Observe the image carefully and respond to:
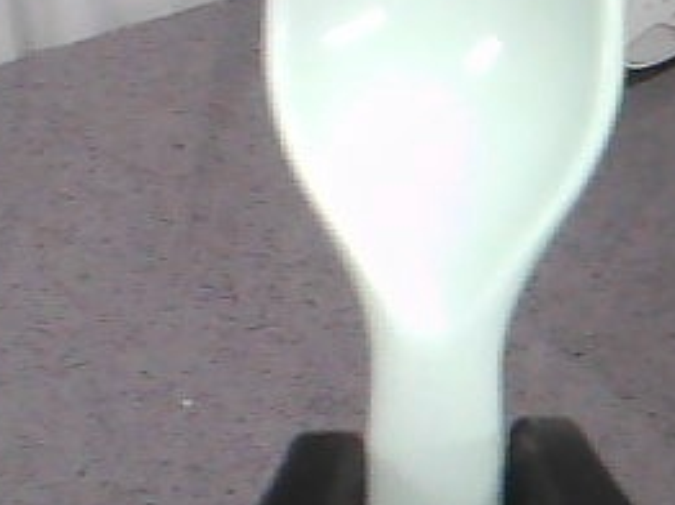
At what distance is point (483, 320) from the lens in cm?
13.2

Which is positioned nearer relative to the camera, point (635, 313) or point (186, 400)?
point (186, 400)

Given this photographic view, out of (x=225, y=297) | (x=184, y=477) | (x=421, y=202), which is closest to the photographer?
(x=421, y=202)

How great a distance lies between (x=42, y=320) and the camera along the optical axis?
59.4 cm

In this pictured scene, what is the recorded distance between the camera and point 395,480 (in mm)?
132

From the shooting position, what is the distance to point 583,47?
14.0 cm

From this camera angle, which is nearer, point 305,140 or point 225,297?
point 305,140

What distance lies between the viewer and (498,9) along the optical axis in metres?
0.144

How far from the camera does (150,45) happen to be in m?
0.762

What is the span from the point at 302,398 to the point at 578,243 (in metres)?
0.188

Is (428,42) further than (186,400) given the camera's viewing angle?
No

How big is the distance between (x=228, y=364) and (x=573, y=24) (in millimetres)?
459

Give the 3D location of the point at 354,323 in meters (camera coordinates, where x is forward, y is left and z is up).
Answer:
(0.612, -0.009, -0.035)

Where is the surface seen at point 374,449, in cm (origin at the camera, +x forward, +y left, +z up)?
(13.3, -0.4, -2.1)

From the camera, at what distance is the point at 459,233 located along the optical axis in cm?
13.7

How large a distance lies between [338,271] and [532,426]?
52.3 centimetres

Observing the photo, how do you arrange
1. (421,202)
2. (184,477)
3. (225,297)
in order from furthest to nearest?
(225,297) → (184,477) → (421,202)

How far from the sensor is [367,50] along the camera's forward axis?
0.147 metres

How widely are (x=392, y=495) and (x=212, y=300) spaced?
19.16 inches

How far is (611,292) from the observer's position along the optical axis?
25.67 inches

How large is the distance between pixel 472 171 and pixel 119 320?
47.6cm

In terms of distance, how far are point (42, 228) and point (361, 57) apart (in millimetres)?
513

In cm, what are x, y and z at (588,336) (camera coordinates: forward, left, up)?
(62.6, -12.5, -4.2)
